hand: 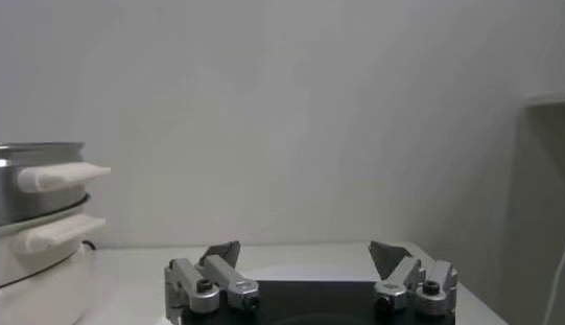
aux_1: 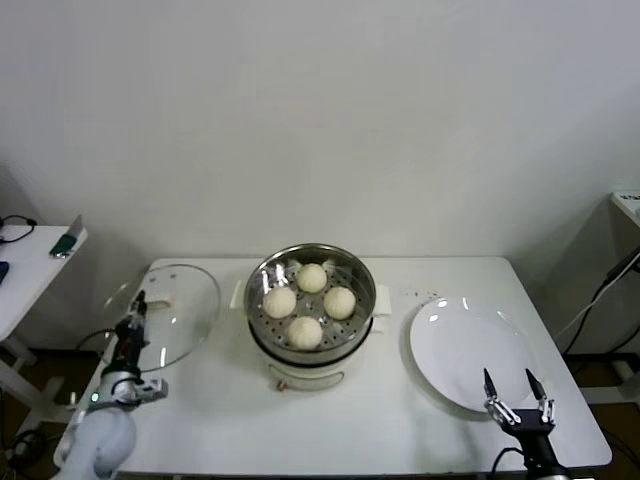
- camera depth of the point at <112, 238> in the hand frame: 69.0 centimetres
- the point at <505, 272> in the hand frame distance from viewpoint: 69.9 centimetres
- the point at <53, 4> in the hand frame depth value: 65.9 centimetres
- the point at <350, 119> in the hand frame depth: 66.4 centimetres
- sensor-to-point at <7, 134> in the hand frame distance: 68.6 centimetres
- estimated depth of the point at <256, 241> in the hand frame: 69.1 centimetres
